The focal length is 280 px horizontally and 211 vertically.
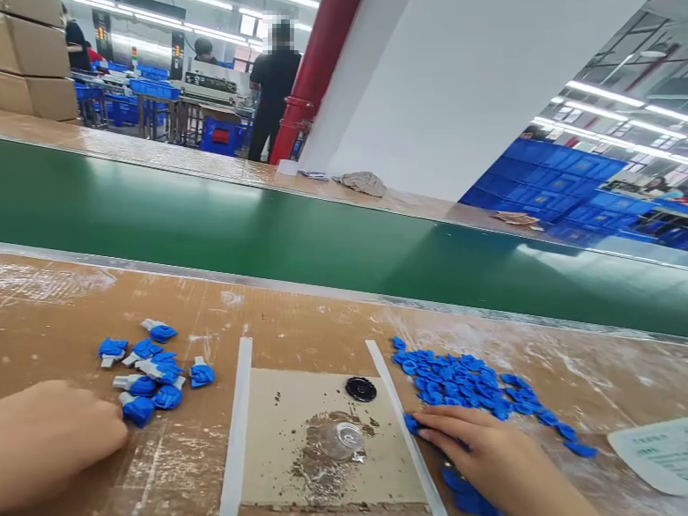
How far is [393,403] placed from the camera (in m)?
0.33

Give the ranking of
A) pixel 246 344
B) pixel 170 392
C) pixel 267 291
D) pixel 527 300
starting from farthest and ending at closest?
pixel 527 300, pixel 267 291, pixel 246 344, pixel 170 392

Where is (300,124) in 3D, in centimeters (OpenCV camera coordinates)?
(-27.9, -105.0, 180.7)

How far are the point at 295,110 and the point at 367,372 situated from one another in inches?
73.44

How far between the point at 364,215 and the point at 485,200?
1.00 m

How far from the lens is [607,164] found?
1915mm

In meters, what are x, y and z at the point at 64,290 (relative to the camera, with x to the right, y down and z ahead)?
(-0.347, 0.051, 0.269)

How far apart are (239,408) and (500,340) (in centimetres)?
46.6

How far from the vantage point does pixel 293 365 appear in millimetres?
316

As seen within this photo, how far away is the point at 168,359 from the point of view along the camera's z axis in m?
0.24

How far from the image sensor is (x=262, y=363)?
0.30m

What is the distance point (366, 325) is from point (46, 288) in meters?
0.45

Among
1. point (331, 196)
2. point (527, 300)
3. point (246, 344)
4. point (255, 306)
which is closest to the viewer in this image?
point (246, 344)

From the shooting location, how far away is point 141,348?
0.760 feet

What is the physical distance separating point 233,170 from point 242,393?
0.99 meters

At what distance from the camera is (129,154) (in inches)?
32.25

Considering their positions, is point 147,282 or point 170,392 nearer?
point 170,392

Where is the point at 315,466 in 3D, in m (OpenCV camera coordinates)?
(-0.022, 0.240, 0.224)

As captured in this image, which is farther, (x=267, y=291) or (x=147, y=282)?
(x=267, y=291)

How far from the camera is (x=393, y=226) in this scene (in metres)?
1.50

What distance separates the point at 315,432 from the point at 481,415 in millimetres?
154

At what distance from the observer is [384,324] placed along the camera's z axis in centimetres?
46.2
